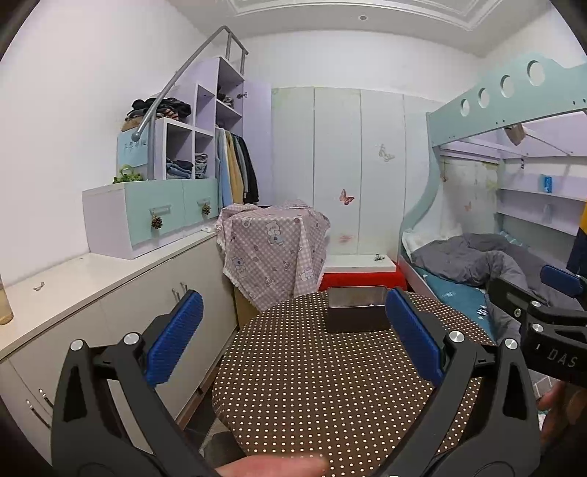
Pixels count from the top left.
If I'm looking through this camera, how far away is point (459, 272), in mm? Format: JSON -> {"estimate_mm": 1106}
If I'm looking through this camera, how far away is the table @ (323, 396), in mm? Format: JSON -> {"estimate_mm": 273}
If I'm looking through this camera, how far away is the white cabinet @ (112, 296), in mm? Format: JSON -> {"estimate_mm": 478}
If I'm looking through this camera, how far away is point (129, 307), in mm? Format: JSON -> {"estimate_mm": 539}
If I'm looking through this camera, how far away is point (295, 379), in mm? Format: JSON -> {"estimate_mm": 313}
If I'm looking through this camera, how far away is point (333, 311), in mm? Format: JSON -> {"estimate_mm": 428}
